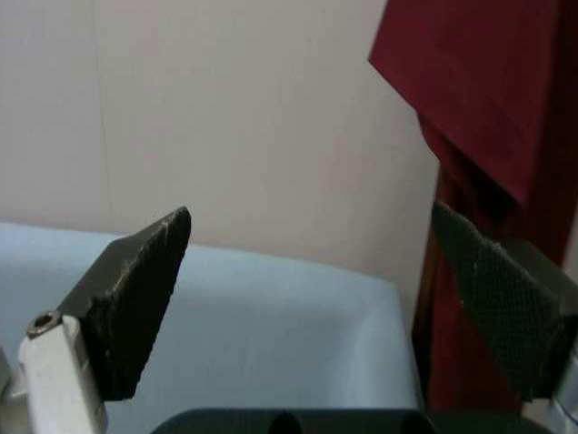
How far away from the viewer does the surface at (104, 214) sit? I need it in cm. I'd estimate 67 cm.
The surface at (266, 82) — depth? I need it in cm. That's 57 cm.
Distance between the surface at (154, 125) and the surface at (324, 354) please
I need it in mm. I get 485 mm.
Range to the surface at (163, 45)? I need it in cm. I'd say 57 cm.
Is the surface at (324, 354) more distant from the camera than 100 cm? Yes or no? No.
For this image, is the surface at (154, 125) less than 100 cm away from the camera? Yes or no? Yes.
